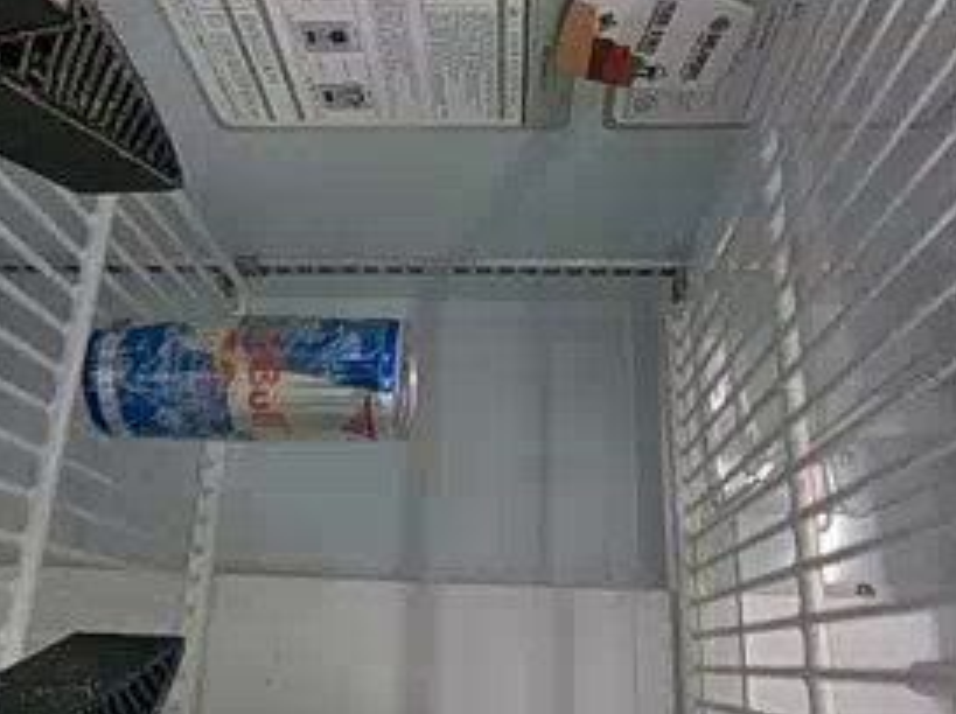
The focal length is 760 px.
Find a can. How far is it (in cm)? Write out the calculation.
Location: (285, 379)
Endpoints: (85, 378), (414, 378)
Size in the image = 414 − 85 = 329 px
True size ≈ 13.4 cm
Depth = focal length × true size ÷ size in the image = 760 × 13.4 ÷ 329 = 31.0 cm
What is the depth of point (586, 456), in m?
0.472
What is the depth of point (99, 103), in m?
0.152
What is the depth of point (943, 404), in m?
0.449
